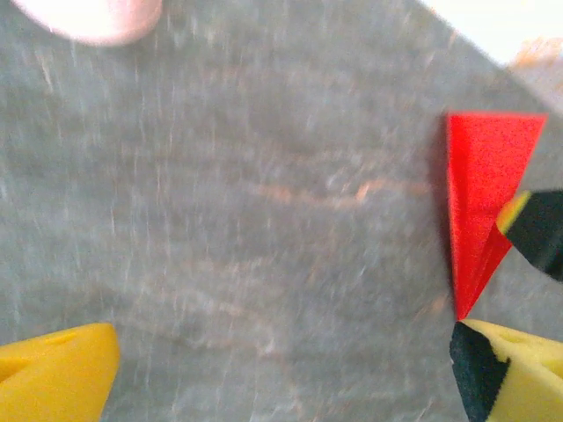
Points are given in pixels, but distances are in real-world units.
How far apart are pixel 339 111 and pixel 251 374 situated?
0.211 metres

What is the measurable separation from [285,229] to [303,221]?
1.7 centimetres

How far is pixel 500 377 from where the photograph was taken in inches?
2.87

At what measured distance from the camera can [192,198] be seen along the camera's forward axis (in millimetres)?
212

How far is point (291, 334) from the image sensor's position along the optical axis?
0.219m

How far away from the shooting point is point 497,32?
41.5 cm

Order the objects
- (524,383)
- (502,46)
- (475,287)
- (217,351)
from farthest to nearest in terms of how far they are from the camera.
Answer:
(502,46) > (475,287) > (217,351) > (524,383)

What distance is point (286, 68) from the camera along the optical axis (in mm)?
275

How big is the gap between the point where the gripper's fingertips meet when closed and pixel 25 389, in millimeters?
56

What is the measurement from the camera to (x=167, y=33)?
0.764 ft

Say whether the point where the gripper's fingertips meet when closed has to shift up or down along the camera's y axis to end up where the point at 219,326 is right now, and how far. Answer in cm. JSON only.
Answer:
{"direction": "down", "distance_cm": 3.2}

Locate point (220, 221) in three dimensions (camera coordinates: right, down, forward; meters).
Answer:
(-0.036, 0.006, 0.216)

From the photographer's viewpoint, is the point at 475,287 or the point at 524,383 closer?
the point at 524,383

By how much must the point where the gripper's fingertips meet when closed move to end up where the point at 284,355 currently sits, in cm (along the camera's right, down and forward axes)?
(0.3, 5.4, 12.0)

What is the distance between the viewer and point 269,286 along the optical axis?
0.220 meters

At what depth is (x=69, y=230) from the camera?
0.177 meters

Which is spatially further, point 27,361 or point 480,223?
point 480,223

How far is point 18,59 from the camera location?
0.186 m

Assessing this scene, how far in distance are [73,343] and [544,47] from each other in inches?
21.89

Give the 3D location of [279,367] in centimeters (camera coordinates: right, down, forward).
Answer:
(0.1, 9.5, 21.0)

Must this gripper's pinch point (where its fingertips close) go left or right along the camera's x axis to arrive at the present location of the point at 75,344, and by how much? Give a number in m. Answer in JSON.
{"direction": "left", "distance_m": 0.047}

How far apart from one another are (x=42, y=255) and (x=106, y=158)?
2.38 inches

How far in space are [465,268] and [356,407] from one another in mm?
147

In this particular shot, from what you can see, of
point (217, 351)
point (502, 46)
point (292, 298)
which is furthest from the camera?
point (502, 46)

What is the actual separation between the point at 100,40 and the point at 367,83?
21.8 cm

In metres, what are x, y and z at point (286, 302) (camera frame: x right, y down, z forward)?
(0.006, 0.059, 0.223)

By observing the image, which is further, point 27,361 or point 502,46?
point 502,46
